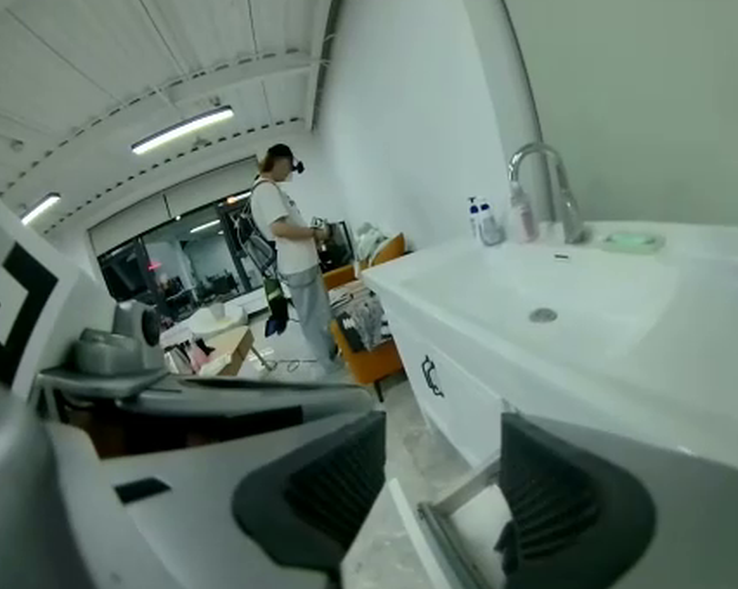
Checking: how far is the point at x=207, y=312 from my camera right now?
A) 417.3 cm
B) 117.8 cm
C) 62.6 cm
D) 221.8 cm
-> A)
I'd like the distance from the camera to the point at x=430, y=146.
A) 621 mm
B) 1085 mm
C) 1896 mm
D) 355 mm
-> B)
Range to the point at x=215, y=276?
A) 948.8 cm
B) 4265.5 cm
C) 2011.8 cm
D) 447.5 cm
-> D)
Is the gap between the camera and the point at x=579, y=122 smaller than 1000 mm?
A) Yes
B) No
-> A)
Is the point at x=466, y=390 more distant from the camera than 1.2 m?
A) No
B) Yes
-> A)
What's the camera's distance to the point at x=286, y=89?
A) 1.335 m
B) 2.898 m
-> B)
